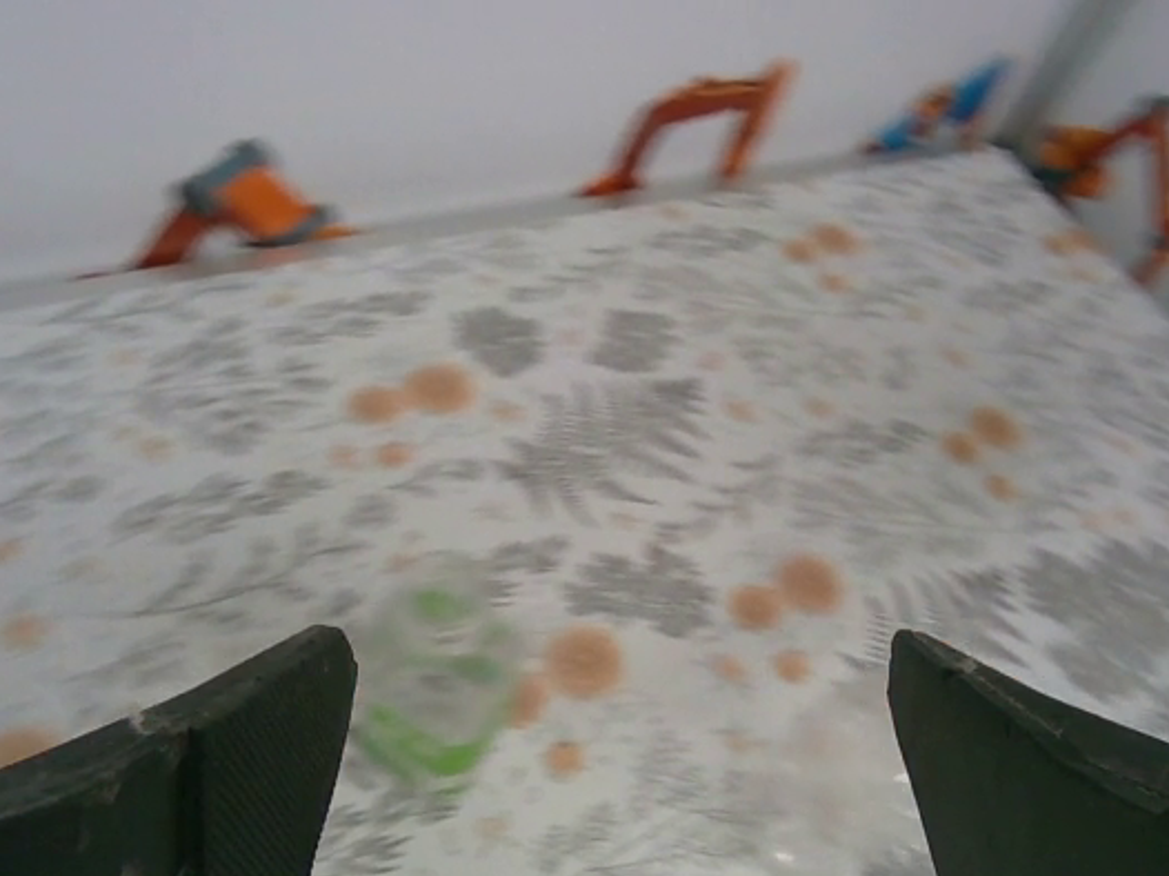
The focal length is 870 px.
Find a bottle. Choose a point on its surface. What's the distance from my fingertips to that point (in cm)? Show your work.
Where the fingertips would meet: at (616, 645), depth ~ 14.9 cm
Bottle: at (436, 657), depth ~ 44.3 cm
Ahead = object depth - fingertip depth = 44.3 - 14.9 = 29.4 cm
Right of the fingertips ~ -8.9 cm
Down from the fingertips ~ 4.3 cm
Total distance = sqrt(ahead**2 + right**2 + down**2) = sqrt(29.4**2 + (-8.9)**2 + 4.3**2) = 31.0 cm
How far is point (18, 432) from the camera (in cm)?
46.0
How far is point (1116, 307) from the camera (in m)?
0.734
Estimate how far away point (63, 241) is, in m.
0.529
